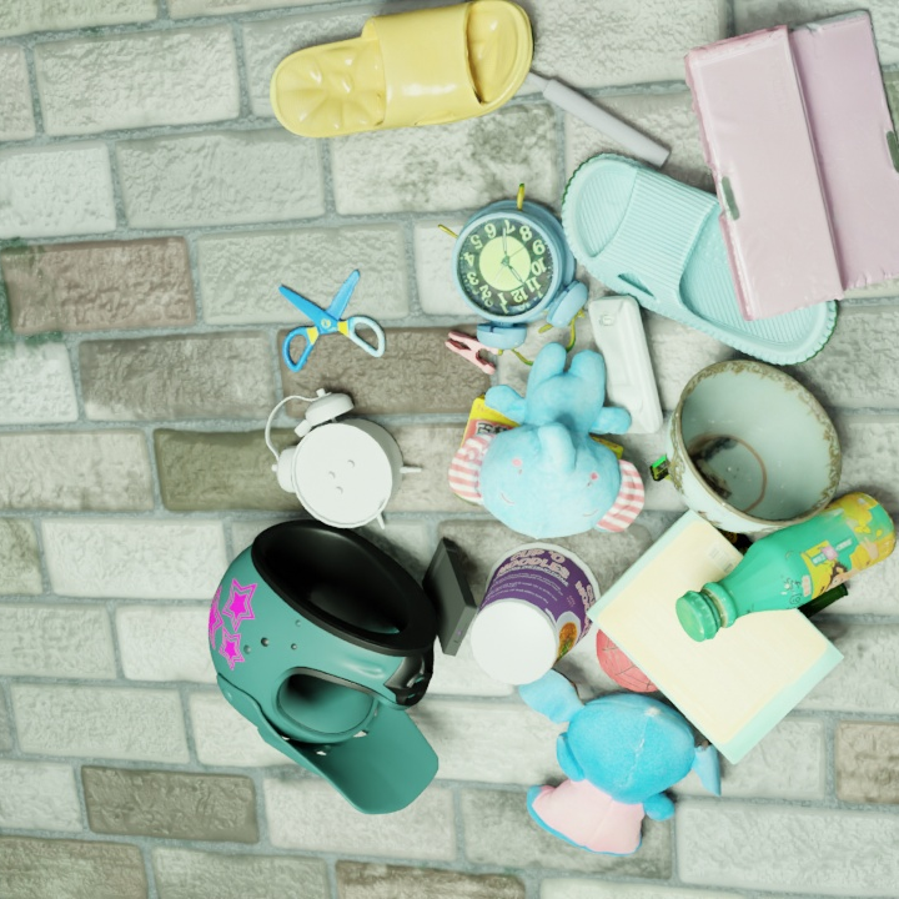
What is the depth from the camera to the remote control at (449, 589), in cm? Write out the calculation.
Opposite edges: (440, 539), (458, 649)
True size across the view: about 10.9 cm
Size in the image = sqrt((458 - 440)^2 + (649 - 539)^2) = 111 px
Focal length: about 1150 px
Depth = focal length * true size / size in the image = 1150 * 10.9 / 111 = 112.9 cm
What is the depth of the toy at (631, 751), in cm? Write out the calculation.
Opposite edges: (528, 790), (720, 789)
True size across the view: about 19.1 cm
Size in the image = sqrt((720 - 528)^2 + (790 - 789)^2) = 192 px
Depth = focal length * true size / size in the image = 1150 * 19.1 / 192 = 114.4 cm
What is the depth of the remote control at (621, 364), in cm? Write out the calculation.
Opposite edges: (610, 296), (641, 433)
True size across the view: about 13.1 cm
Size in the image = sqrt((641 - 610)^2 + (433 - 296)^2) = 140 px
Depth = focal length * true size / size in the image = 1150 * 13.1 / 140 = 107.6 cm
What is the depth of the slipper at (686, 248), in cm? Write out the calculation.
Opposite edges: (563, 193), (834, 328)
True size across the view: about 26.9 cm
Size in the image = sqrt((834 - 563)^2 + (328 - 193)^2) = 303 px
Depth = focal length * true size / size in the image = 1150 * 26.9 / 303 = 102.1 cm
